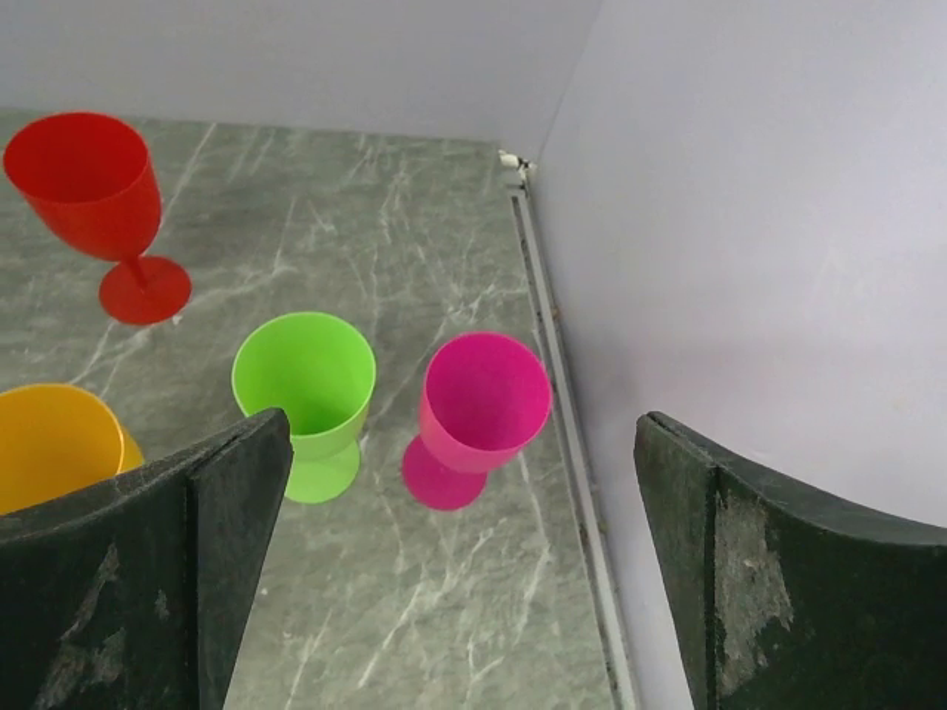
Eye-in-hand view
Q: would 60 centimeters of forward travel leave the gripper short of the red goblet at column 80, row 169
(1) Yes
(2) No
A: 2
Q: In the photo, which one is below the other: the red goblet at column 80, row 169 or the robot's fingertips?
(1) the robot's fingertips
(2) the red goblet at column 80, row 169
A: 1
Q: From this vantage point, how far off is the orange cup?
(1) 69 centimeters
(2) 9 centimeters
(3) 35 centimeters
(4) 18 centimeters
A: 3
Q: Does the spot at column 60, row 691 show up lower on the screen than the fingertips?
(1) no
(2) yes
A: 2
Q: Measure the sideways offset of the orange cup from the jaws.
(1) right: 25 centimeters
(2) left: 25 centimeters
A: 2
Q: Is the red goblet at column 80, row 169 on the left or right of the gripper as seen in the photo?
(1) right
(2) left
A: 2
